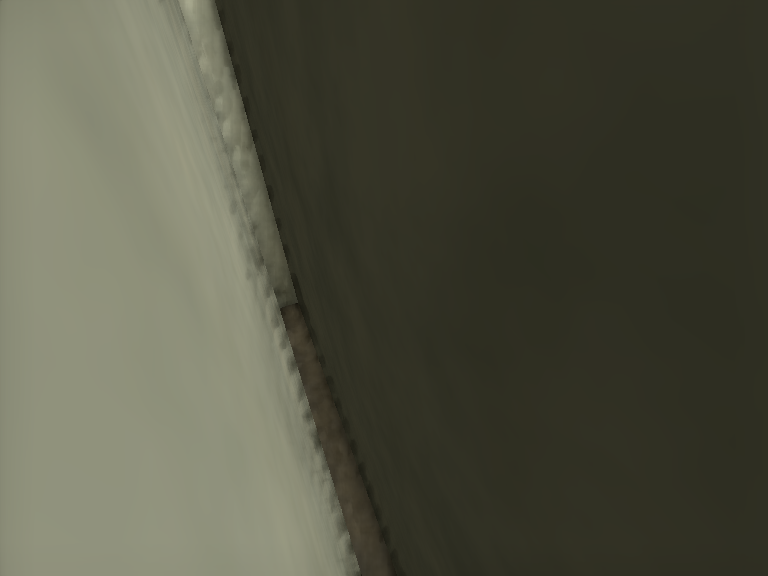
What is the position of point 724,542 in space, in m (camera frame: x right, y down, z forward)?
(0.097, 0.072, 0.109)

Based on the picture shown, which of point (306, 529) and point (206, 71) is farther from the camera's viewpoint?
point (206, 71)

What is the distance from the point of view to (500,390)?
0.687ft

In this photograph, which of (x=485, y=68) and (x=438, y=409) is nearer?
(x=485, y=68)

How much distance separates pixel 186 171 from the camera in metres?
0.178

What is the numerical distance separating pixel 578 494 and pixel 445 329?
117 mm

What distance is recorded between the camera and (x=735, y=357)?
92 mm

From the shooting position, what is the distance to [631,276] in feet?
0.366

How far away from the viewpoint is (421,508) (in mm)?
538

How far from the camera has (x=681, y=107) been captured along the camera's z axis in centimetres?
8.7

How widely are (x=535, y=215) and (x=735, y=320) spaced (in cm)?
6.8

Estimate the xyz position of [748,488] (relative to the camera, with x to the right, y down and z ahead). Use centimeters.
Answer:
(9.3, 5.1, 9.8)

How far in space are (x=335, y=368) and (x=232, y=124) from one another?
1.155 meters

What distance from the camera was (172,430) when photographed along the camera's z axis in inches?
2.50

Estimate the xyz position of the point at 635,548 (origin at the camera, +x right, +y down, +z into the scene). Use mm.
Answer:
(95, 99, 145)

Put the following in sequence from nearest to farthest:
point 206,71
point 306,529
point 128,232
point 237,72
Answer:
point 128,232, point 306,529, point 237,72, point 206,71

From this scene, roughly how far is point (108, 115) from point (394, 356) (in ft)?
1.181

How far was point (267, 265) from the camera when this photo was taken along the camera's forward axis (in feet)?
7.105

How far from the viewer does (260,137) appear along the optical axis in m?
1.275

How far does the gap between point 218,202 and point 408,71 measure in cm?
18.3

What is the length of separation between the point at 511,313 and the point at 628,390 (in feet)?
0.196

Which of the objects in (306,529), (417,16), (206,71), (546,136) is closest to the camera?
(546,136)

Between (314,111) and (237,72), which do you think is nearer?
(314,111)
